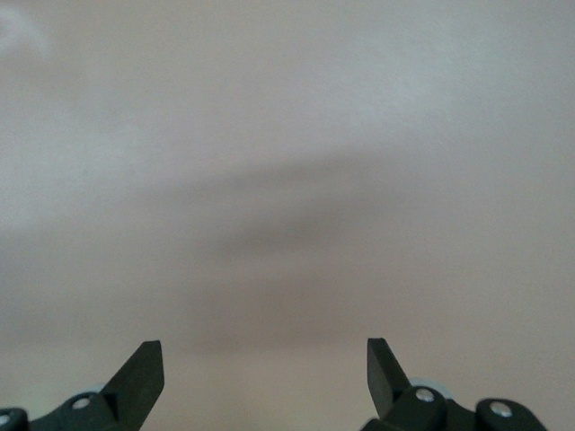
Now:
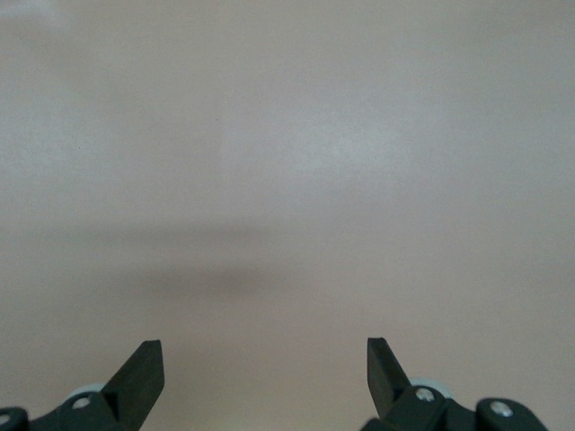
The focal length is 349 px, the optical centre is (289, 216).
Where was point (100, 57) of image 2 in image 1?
[87, 73]
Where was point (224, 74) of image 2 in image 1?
[211, 60]
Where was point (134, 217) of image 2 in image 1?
[159, 231]
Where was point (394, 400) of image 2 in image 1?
on the gripper
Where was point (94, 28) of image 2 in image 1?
[74, 43]
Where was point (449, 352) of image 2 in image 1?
[532, 336]
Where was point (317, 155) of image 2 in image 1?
[333, 131]
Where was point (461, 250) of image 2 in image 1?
[535, 215]
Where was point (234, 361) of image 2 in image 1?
[284, 359]
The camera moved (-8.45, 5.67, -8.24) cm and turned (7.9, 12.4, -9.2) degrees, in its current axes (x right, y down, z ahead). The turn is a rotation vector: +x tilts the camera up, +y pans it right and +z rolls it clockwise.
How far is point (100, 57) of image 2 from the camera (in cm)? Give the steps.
In image 1: (87, 73)
Lens distortion: small
With the camera's turn undone = (87, 73) rotated by (-7.9, -12.4, 9.2) degrees = (13, 70)
Shift in x = 13 - 100 = -87 px
Pixels from centre = 13 - 289 = -276 px
Depth = (focal length * move right - pixels from centre * move ahead) / shift = (349 * (-8.45) - (-276) * (-8.24)) / (-87) = (-2949.05 - 2274.24) / (-87) = -5223.29 / (-87) = 60.0 cm
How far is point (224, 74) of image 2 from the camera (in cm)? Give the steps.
In image 1: (211, 60)
Lens distortion: small
With the camera's turn undone = (211, 60) rotated by (-7.9, -12.4, 9.2) degrees = (157, 90)
Shift in x = 157 - 224 = -67 px
Pixels from centre = 157 - 289 = -132 px
Depth = (focal length * move right - pixels from centre * move ahead) / shift = (349 * (-8.45) - (-132) * (-8.24)) / (-67) = (-2949.05 - 1087.68) / (-67) = -4036.73 / (-67) = 60.2 cm
